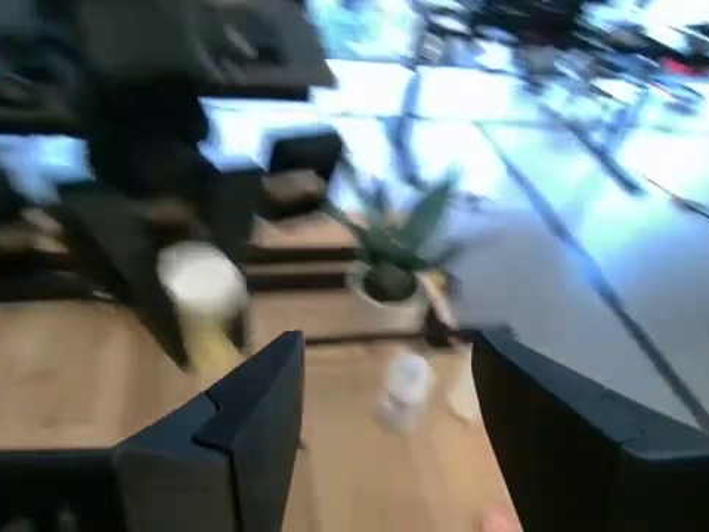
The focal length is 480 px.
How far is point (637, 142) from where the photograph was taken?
338.5cm

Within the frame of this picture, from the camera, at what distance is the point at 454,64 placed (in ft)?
12.95

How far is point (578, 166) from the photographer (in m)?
3.05

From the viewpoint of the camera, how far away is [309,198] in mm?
256

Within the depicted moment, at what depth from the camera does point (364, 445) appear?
0.37 m

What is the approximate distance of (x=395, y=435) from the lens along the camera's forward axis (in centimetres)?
38.4

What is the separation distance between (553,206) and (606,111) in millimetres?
1567

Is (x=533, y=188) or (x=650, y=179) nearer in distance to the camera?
(x=533, y=188)

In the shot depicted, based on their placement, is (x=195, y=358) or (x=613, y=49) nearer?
(x=195, y=358)

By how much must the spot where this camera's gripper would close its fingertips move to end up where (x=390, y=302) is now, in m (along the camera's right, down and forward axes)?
(0.036, 0.027, 0.498)

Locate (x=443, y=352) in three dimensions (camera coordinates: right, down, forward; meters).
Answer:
(0.085, 0.082, 0.456)

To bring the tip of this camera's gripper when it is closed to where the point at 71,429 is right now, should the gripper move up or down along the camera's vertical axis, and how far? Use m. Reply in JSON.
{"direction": "down", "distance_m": 0.151}

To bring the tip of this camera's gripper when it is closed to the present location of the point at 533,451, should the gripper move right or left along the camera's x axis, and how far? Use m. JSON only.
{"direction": "right", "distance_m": 0.020}

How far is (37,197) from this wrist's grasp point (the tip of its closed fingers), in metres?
0.16

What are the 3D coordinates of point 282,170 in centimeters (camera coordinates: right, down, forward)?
(-3.7, -4.9, 24.9)

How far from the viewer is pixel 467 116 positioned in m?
3.36

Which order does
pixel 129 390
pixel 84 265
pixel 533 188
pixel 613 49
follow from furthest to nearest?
1. pixel 533 188
2. pixel 613 49
3. pixel 129 390
4. pixel 84 265

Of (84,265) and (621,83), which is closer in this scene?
(84,265)

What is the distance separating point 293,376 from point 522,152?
10.743ft

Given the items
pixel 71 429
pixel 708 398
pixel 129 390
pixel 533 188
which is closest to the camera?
pixel 71 429

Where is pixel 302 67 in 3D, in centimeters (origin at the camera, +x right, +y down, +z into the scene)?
(-2.4, -9.0, 21.8)

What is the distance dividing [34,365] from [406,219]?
45.9 centimetres

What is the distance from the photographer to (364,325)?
62.8 cm

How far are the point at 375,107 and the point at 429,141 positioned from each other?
0.45 meters

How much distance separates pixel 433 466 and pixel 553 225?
237.6 centimetres

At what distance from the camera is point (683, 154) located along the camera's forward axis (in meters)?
3.34

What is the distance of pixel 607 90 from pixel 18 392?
4252 millimetres
